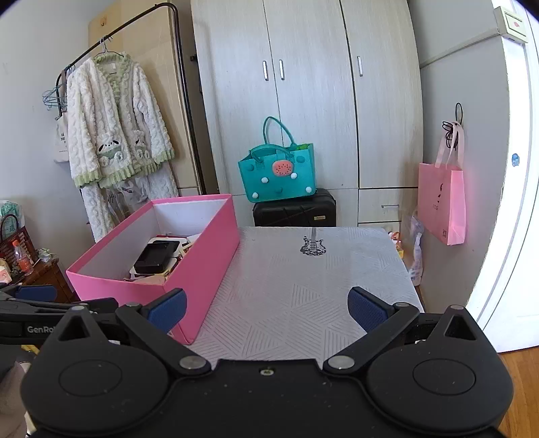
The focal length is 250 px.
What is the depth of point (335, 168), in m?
1.153
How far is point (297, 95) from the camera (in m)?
1.013
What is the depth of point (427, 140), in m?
0.986
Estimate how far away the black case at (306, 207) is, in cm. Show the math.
Real size: about 35.1 cm
Endpoints: (253, 207), (336, 207)
Size in pixels = 336 - 253 = 83 px
Distance from the camera = focal length * real size / size in pixels = 250 * 35.1 / 83 = 105.7 cm
